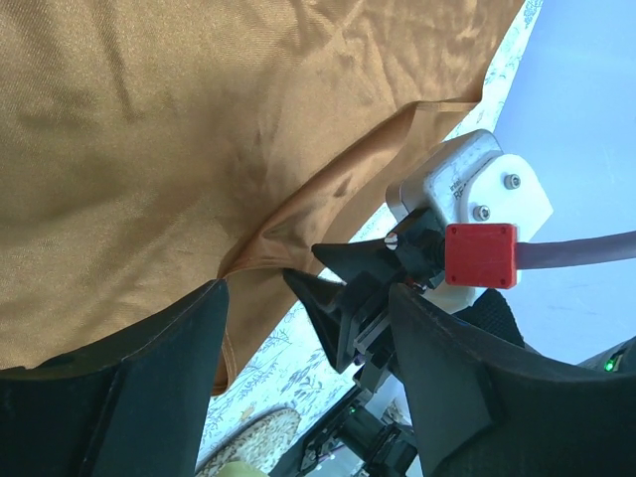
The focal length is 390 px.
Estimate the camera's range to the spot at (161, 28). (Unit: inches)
5.9 inches.
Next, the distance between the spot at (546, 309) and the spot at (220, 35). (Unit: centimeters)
66.6 centimeters.
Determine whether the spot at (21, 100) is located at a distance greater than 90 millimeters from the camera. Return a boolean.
True
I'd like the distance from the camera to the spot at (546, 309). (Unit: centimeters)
63.7 centimeters.
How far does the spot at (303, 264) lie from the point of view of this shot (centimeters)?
30.3 centimeters.
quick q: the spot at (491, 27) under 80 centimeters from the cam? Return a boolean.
True
